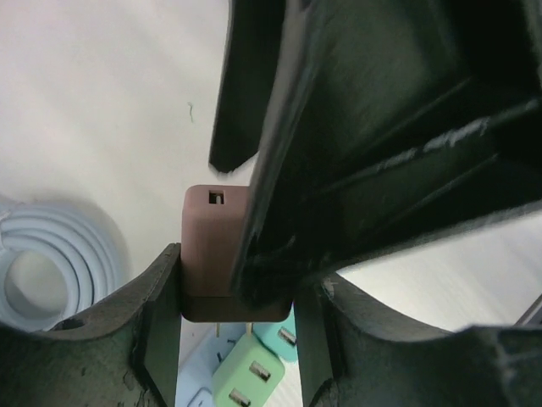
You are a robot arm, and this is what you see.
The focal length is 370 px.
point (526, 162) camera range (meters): 0.08
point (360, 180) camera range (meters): 0.08
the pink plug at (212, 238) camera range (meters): 0.12
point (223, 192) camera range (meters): 0.13
